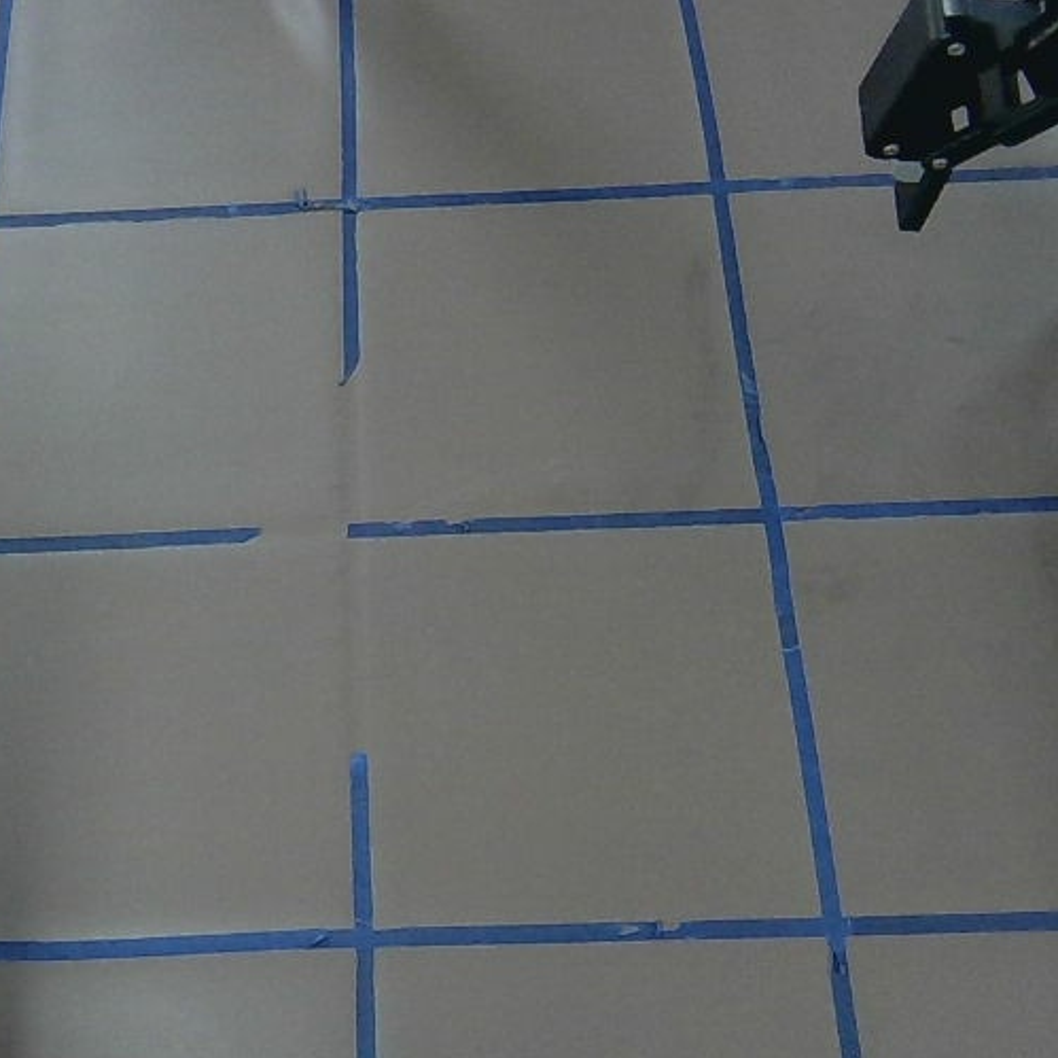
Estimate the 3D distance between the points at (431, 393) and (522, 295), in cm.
9.3
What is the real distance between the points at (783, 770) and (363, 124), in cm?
50.8
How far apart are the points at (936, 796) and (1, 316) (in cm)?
63.2
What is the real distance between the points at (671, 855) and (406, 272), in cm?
40.2
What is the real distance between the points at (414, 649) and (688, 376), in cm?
24.6
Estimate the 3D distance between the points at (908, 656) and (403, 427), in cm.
32.0
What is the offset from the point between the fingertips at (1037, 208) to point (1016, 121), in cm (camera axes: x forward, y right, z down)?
-6.7, -3.9, -1.2
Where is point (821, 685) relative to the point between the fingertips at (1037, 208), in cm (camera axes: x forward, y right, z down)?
28.8, 1.8, 19.9
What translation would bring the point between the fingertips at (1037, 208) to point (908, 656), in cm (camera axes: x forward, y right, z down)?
29.3, 6.9, 18.3
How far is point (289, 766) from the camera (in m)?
0.828
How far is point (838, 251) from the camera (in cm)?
94.5
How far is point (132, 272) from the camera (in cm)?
97.1
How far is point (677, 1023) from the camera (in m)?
0.761
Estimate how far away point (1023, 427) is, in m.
0.889
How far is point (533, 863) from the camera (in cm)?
79.6
